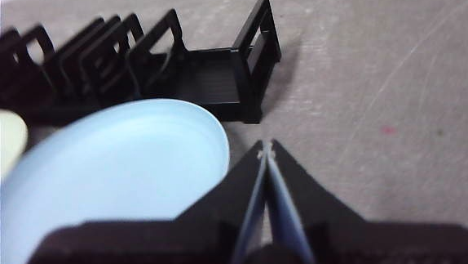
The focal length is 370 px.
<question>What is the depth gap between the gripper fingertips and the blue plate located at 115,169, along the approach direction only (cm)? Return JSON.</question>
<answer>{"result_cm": 17.3}</answer>
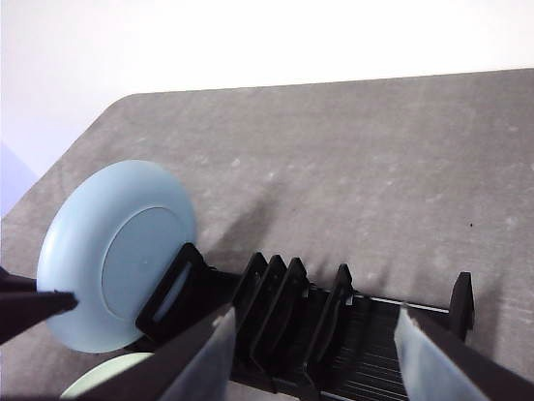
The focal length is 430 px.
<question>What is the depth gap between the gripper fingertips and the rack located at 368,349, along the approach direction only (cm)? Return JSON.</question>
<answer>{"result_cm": 24.3}</answer>
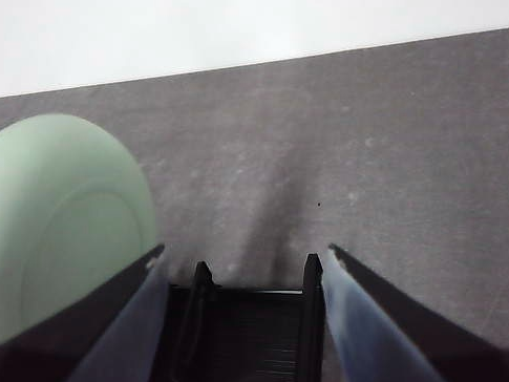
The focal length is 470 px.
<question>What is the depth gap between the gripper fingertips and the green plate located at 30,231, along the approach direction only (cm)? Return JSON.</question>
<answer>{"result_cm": 13.5}</answer>
